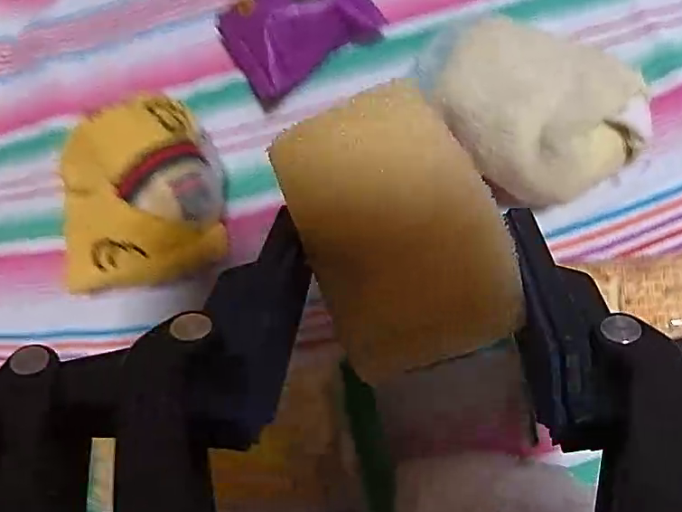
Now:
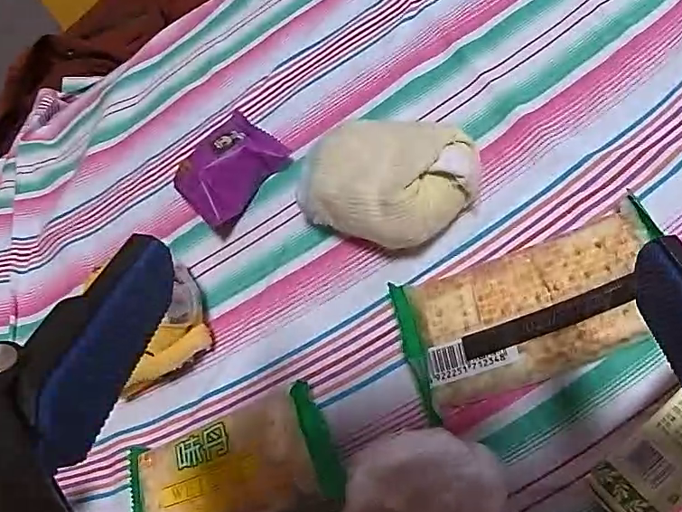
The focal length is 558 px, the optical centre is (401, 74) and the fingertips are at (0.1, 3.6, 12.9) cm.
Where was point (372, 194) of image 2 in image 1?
[530, 126]
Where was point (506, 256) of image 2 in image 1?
[665, 255]
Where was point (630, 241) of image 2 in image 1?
out of view
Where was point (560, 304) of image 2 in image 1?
out of view
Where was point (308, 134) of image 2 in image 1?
[412, 11]
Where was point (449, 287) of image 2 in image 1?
[593, 275]
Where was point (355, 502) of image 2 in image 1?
out of view
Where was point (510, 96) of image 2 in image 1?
[673, 53]
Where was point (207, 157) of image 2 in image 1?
[279, 1]
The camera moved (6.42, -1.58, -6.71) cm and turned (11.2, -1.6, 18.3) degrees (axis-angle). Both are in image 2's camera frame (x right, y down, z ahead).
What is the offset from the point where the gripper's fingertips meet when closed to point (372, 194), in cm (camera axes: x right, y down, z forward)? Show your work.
Match in image 1: (530, 126)
Lens distortion: small
With the camera's turn undone = (530, 126) rotated by (-11.2, 1.6, -18.3) degrees = (578, 190)
Parallax in x = 578 − 372 = 206 px
Pixels from centre = 578 − 401 = 177 px
Depth = (focal length × move right − pixels from centre × move ahead) ÷ parallax = (558 × 6.42 − 177 × (-6.71)) ÷ 206 = (3582.36 − (-1187.67)) ÷ 206 = 4770.03 ÷ 206 = 23.2 cm
Right of the camera = (x − centre x) × depth ÷ focal length = (372 − 401) × 23.2 ÷ 558 = -1.2 cm
Down from the camera = (y − centre y) × depth ÷ focal length = (194 − 74) × 23.2 ÷ 558 = 5.0 cm
Offset = (right, down, depth) − fingertips = (-1.2, 5.0, 23.2) − (0.1, 3.6, 12.9) = (-1.3, 1.4, 10.3) cm
Would closing now pinch that exact spot? no
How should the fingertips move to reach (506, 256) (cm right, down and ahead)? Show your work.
Match in image 1: (665, 255)
Lens distortion: too large to triangulate
Estimated depth ≈ 20.6 cm
Right of the camera ≈ 4.1 cm
Down from the camera ≈ 7.0 cm
Offset = (right, down, depth) − fingertips = (4.1, 7.0, 20.6) − (0.1, 3.6, 12.9) = (4.0, 3.4, 7.7) cm
Would closing now pinch that exact spot? no
